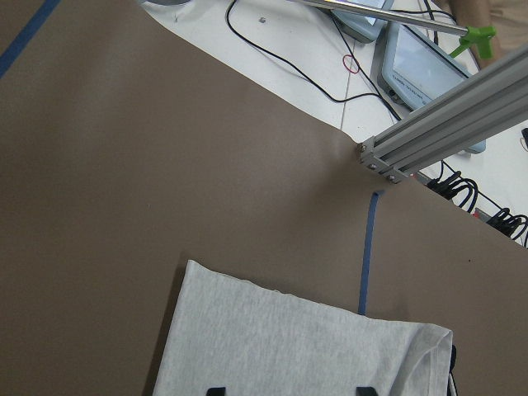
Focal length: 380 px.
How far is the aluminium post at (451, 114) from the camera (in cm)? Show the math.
Real span ≈ 6.4 cm
Endpoints: (440, 96), (470, 145)
Span in the image = √((470 - 440)² + (145 - 96)²) = 57 px
Distance from the camera = focal length × real span / span in the image = 380 × 6.4 / 57 = 42.7 cm
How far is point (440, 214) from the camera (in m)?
0.538
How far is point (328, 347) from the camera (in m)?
0.374
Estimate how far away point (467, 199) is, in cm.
62.0
